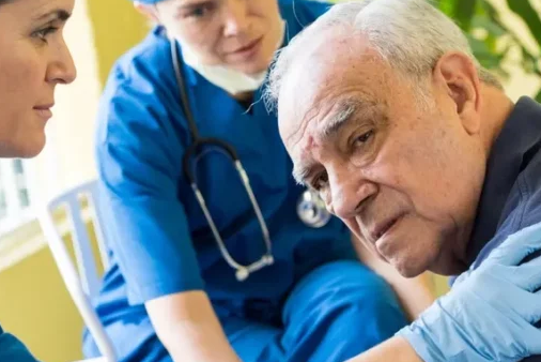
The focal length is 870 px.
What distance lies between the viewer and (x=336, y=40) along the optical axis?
1087 millimetres

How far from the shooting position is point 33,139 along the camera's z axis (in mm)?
1165

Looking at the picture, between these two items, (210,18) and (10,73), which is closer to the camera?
(10,73)

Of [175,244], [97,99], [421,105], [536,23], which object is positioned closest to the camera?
[421,105]

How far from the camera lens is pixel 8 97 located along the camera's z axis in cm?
111

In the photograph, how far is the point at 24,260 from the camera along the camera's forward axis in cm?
247

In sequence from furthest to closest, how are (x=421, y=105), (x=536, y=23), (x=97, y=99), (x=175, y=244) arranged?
(x=97, y=99)
(x=536, y=23)
(x=175, y=244)
(x=421, y=105)

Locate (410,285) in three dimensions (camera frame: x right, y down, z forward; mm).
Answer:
(275, 205, 1723)

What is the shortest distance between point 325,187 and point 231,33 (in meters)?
0.56

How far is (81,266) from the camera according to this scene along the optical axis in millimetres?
2032

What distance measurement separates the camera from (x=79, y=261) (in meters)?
2.04

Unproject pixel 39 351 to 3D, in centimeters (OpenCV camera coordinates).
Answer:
(-67, 49, 251)

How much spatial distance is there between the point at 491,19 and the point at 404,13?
5.04ft

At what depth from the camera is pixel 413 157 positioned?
106 cm

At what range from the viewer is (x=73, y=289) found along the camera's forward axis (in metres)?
1.83

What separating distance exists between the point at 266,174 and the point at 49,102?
64 centimetres

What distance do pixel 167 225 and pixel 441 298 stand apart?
63cm

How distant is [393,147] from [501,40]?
185 centimetres

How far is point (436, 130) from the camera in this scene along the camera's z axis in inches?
41.5

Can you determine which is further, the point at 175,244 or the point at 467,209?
the point at 175,244

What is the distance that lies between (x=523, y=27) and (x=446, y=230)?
7.34ft

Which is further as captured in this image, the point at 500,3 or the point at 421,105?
the point at 500,3

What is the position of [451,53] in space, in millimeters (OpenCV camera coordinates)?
(225, -159, 1084)
